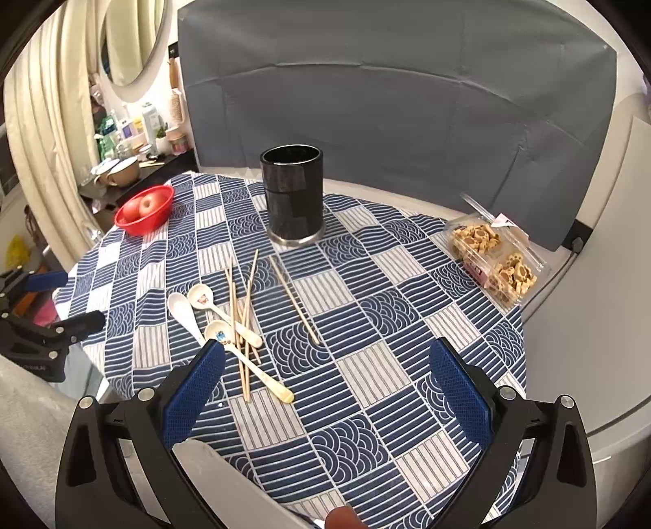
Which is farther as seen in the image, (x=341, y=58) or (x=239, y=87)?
(x=239, y=87)

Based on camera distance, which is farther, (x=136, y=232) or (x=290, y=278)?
(x=136, y=232)

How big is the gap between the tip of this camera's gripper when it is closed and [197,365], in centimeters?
6.8

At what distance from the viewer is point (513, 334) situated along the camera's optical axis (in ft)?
1.057

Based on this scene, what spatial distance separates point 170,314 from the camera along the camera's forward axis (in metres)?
0.347

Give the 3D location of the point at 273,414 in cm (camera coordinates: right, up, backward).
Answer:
(-6.1, -17.0, -25.7)

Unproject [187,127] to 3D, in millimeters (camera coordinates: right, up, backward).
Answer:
(-465, 483, -654)

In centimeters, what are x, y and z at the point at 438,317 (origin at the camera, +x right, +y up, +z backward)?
(17.4, -7.2, -35.3)

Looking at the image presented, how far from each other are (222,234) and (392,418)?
0.443m

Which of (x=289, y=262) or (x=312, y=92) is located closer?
(x=289, y=262)

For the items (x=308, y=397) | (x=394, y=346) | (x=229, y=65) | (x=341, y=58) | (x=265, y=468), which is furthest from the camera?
(x=229, y=65)

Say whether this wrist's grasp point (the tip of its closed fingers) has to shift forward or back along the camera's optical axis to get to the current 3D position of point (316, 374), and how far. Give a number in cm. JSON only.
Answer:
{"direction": "forward", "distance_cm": 16.6}

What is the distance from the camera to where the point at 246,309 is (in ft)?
1.150

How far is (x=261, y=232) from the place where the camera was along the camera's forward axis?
48.5cm

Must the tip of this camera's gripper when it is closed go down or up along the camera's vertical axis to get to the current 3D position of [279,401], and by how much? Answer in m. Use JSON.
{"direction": "down", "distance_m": 0.121}

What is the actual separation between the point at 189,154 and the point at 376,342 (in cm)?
83.6

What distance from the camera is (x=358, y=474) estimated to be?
0.679 feet

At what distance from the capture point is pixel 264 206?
55.0 cm

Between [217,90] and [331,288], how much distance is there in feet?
2.103

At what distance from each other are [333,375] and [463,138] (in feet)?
1.669

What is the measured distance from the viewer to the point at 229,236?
47.9cm

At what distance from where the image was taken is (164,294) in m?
0.372

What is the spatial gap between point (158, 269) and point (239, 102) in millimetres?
484

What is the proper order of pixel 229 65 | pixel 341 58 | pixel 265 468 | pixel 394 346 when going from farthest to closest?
1. pixel 229 65
2. pixel 341 58
3. pixel 394 346
4. pixel 265 468

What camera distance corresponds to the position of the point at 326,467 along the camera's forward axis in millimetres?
213

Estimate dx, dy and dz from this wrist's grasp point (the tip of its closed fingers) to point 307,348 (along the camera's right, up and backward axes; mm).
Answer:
(-24, -66, -191)

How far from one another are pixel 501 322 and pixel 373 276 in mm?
240
